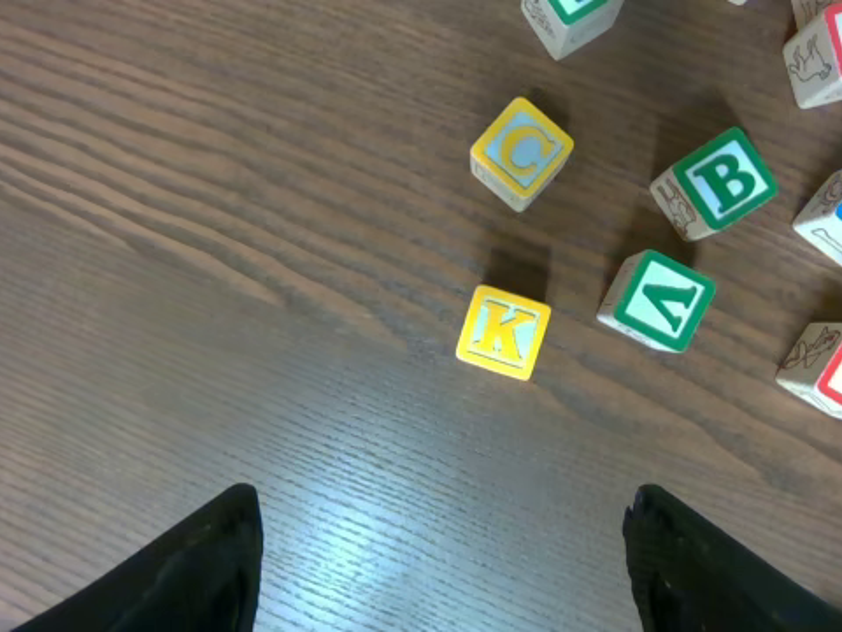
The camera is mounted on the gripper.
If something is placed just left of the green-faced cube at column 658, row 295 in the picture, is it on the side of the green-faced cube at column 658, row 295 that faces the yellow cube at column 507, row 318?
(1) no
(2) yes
(2)
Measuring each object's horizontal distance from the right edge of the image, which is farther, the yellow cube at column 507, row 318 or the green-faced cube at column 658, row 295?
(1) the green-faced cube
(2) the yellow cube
(2)
